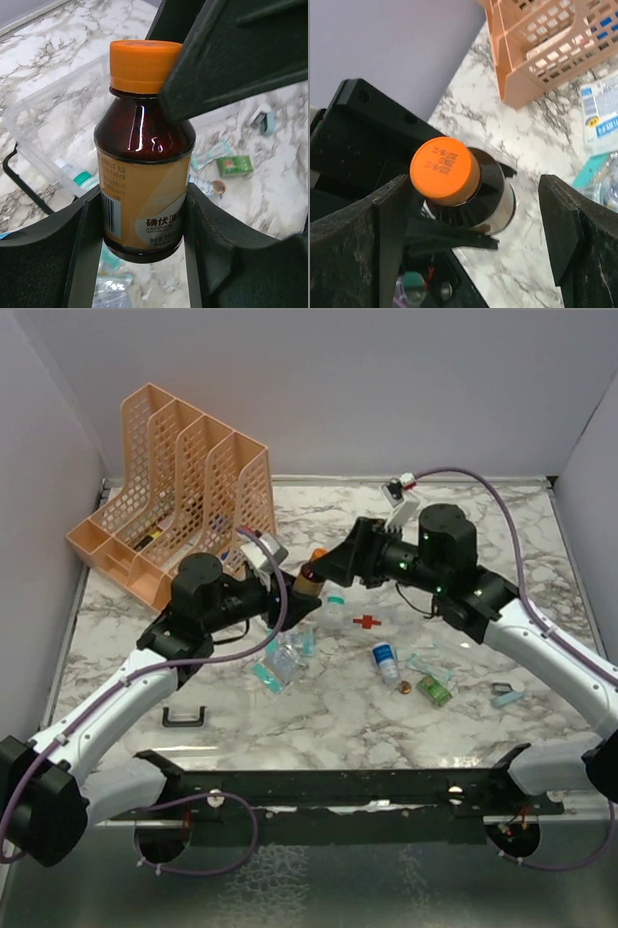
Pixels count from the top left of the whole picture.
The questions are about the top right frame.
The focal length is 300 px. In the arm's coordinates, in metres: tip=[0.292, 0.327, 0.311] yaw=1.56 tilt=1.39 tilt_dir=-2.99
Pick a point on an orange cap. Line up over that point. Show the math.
Orange cap: at (443, 169)
Going straight down, the gripper lands at: (480, 182)
Gap right in the image ≈ 0.007 m (as if seen from straight overhead; perspective puts the point's pixel left of the landing spot)
Gap up in the image ≈ -0.004 m
Image right, in the arm's axes = (cos(yaw), sin(yaw)) = (cos(1.56), sin(1.56)) = (0.011, 1.000)
Image up, in the arm's axes = (-sin(yaw), cos(yaw)) = (-1.000, 0.011)
Move = gap right * image right + gap up * image up = 0.007 * (0.011, 1.000) + (-0.004) * (-1.000, 0.011) = (0.004, 0.007) m
Goal = tip + move = (0.292, 0.327) + (0.004, 0.007) = (0.296, 0.334) m
Length of the move = sqrt(0.004^2 + 0.007^2) = 0.008 m
Lined up to begin with (within 0.02 m)? 0.008 < 0.02, so yes
